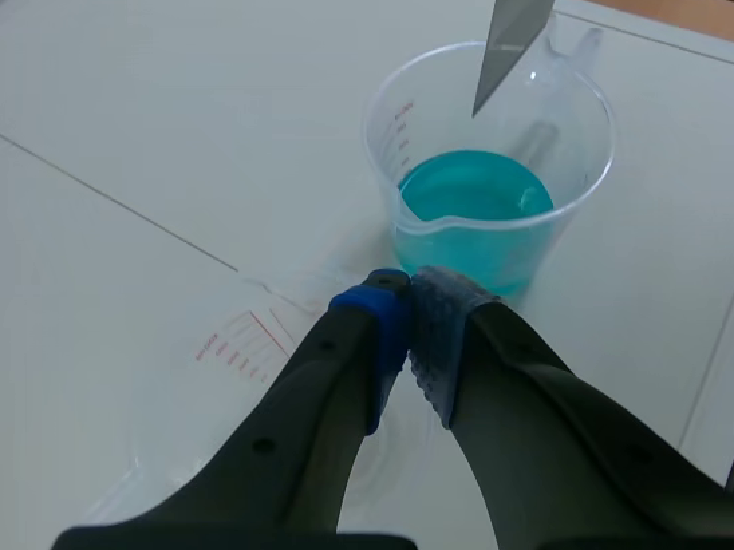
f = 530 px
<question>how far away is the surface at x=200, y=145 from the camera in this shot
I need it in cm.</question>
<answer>33.8</answer>
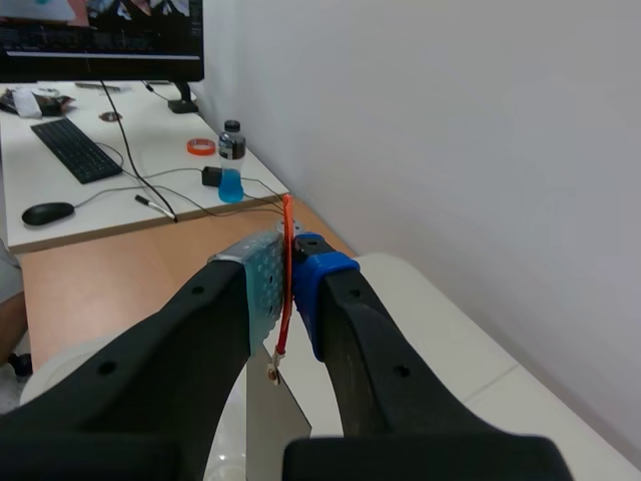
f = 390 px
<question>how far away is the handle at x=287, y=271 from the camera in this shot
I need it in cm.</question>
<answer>12.7</answer>
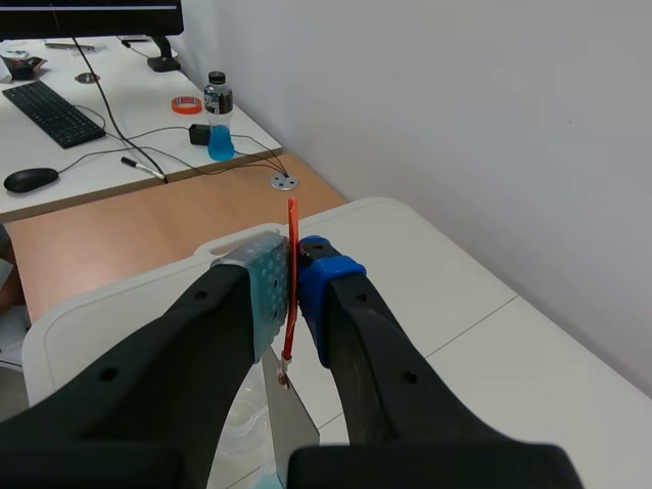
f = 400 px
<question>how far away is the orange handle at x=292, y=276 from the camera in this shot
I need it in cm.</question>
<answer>12.7</answer>
